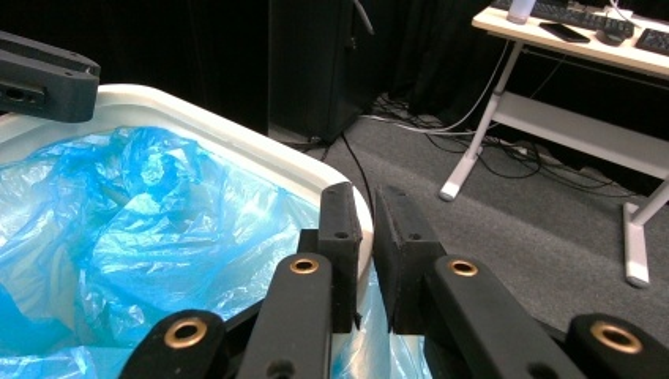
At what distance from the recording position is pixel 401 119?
1.997 m

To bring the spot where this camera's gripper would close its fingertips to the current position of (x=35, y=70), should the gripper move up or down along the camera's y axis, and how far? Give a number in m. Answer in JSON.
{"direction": "up", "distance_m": 0.056}

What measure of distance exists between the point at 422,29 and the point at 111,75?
1.445 m

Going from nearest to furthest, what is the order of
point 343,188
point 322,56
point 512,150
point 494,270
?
point 343,188, point 494,270, point 322,56, point 512,150

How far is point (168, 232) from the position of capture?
0.162 meters

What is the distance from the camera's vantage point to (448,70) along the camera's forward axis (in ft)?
5.899

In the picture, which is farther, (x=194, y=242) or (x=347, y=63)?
(x=347, y=63)

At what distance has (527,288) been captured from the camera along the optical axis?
1.208 metres

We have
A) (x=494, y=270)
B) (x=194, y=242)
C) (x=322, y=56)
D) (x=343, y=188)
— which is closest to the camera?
(x=343, y=188)

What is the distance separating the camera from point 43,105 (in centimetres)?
15.0

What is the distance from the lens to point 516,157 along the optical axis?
70.74 inches

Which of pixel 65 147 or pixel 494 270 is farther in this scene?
pixel 494 270

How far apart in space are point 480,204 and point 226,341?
1599mm

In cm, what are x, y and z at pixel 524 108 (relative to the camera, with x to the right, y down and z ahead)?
(84.0, -35.7, 150.1)

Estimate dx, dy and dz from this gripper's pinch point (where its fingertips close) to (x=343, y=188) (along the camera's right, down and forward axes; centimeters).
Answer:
(-0.6, -0.7, 0.3)

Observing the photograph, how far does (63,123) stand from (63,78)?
0.033m

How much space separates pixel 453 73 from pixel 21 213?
6.310ft

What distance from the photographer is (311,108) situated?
1595mm

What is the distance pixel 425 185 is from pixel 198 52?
111.8cm

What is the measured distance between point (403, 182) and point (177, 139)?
4.794 feet

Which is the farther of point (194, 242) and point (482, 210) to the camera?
point (482, 210)

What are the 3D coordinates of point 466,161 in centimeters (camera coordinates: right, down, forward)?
(64.7, -13.4, 167.3)

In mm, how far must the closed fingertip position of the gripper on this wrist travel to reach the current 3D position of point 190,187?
102

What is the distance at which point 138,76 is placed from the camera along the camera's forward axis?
1.227m

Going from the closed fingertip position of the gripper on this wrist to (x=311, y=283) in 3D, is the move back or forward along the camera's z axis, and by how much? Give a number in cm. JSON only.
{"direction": "back", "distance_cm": 4.6}

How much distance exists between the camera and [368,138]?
6.028ft

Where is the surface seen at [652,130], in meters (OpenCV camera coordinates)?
(1.328, -0.246, 1.420)
